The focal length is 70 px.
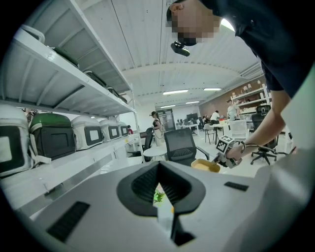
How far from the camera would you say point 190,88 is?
3.648 metres

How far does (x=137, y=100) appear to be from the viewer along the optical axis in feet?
13.126

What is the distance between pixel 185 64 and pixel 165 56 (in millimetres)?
707

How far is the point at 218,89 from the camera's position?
3.109 metres

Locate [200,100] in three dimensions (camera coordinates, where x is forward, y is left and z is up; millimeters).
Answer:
(4626, -2955, 1746)

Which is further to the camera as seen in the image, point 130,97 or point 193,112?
point 193,112

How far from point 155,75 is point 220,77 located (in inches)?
122.41

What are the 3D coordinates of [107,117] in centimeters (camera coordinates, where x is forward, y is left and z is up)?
(126.0, 95.5, 15.8)

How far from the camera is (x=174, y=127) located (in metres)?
5.052

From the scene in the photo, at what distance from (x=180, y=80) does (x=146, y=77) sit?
4.819ft

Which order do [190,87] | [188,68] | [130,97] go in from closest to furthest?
[188,68], [130,97], [190,87]

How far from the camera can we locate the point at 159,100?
4.689 m

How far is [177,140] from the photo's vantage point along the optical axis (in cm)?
120.5

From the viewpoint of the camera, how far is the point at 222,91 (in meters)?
3.767

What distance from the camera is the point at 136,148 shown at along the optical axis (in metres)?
2.071

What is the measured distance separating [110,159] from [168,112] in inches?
173.94

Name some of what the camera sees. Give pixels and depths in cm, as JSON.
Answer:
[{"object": "container", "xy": [204, 165], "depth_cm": 41.2}]

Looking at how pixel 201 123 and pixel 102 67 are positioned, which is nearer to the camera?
pixel 102 67
